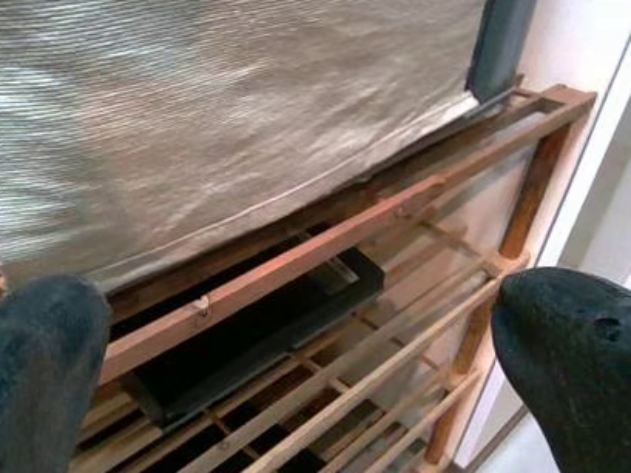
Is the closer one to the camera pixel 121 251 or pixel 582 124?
pixel 121 251

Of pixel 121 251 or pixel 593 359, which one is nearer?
pixel 593 359

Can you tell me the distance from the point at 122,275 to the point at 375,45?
17.6 centimetres

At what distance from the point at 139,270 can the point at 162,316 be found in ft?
0.141

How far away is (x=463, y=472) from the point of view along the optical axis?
0.977 meters

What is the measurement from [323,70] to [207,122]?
2.95 inches

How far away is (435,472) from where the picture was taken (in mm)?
885

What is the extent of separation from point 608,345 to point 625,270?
3.688 feet

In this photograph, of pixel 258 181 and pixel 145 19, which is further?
pixel 258 181

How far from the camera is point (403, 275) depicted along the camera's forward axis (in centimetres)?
67.7

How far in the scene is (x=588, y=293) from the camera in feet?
0.279

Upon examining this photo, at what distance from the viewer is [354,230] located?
0.371 metres

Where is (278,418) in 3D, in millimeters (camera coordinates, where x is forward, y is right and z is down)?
(472, -29, 140)

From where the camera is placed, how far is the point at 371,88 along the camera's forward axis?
0.343 m

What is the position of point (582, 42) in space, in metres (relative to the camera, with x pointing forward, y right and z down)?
(0.598, 0.245, -0.180)

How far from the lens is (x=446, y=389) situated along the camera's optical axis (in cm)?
80.1

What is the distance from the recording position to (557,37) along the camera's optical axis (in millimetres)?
611

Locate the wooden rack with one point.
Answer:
[374,236]
